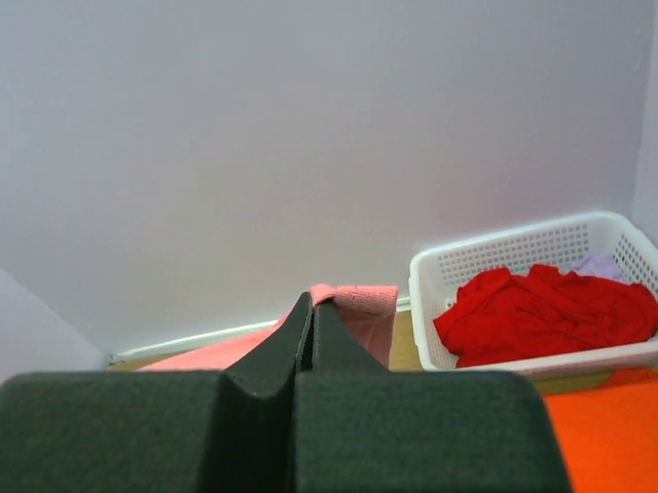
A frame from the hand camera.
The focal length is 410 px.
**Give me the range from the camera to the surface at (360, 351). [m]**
0.091 m

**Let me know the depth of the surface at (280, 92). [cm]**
57.8 cm

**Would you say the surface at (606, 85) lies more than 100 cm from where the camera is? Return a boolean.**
false

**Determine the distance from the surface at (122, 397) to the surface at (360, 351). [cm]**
6.4 cm

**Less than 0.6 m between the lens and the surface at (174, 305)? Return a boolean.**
false

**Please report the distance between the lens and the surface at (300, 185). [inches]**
26.5 in

